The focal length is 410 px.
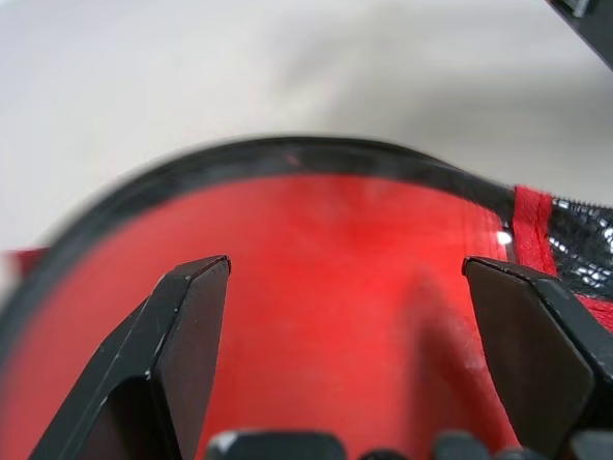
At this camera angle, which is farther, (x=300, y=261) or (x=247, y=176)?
(x=247, y=176)

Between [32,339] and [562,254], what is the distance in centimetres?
16.7

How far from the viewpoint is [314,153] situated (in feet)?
0.579

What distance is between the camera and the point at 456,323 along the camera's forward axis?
112 millimetres

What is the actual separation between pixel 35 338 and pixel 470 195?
0.503 ft

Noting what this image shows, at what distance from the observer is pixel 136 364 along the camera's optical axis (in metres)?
0.060

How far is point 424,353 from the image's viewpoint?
0.106 m

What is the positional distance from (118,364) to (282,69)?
0.859 ft

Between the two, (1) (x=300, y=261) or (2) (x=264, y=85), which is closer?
(1) (x=300, y=261)

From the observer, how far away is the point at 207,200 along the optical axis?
170 millimetres

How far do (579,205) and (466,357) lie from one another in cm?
6.6

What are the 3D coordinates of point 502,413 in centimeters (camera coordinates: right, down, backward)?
(4.7, 4.4, -9.5)

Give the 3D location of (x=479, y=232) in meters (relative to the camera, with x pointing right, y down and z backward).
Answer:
(0.058, 0.001, -0.135)

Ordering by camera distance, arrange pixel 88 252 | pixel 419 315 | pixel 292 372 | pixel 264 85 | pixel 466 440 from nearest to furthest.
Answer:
pixel 466 440 < pixel 292 372 < pixel 419 315 < pixel 88 252 < pixel 264 85

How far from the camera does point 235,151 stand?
18.0cm

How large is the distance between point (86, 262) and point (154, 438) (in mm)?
103

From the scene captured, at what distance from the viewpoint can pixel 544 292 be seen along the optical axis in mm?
72

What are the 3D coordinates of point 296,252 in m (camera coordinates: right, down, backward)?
(-0.003, 0.008, -0.140)

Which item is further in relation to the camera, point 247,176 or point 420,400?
point 247,176

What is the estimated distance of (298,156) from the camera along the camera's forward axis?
6.97 inches

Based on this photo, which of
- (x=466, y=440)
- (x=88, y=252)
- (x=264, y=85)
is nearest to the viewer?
(x=466, y=440)

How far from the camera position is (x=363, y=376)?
0.100m

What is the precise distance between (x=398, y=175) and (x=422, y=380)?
8.7 centimetres
